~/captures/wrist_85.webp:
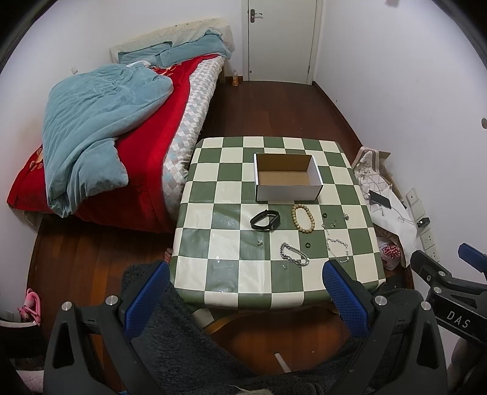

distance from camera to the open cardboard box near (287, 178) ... 56.1 centimeters
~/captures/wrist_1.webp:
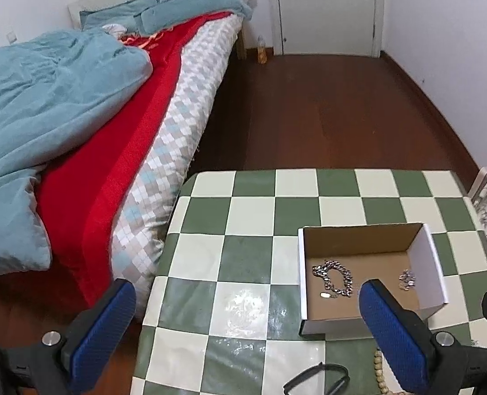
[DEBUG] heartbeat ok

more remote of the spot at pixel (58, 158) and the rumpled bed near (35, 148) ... The spot at pixel (58, 158)
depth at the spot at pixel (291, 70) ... 182.2 centimeters
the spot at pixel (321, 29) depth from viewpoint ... 183.8 centimeters
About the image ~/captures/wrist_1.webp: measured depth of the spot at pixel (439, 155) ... 108.9 centimeters
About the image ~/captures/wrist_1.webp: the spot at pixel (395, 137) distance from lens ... 120.3 centimeters
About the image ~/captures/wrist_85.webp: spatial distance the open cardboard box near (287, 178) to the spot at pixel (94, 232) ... 119.9 centimeters
